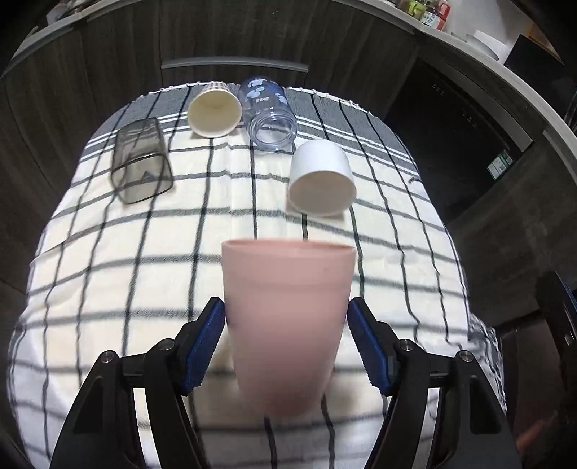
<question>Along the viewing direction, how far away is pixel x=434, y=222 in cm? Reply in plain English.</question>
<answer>28.5 centimetres or so.</answer>
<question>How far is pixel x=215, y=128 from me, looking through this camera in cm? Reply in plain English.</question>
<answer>About 26.8 centimetres from the camera.</answer>
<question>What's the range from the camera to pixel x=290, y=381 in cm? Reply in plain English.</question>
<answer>About 9.2 centimetres.</answer>
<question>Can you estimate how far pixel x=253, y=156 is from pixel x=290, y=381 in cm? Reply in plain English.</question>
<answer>It's about 25.7 centimetres.</answer>
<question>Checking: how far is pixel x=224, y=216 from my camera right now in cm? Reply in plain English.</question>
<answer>Roughly 22.0 centimetres.</answer>
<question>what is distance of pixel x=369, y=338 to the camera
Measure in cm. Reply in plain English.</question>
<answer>About 8.2 centimetres from the camera.</answer>
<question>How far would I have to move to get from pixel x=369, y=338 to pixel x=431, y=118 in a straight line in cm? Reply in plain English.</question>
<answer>It comes to 84.5 centimetres.</answer>
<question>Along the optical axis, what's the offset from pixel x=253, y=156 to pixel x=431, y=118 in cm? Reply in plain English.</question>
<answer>About 29.7 centimetres.</answer>
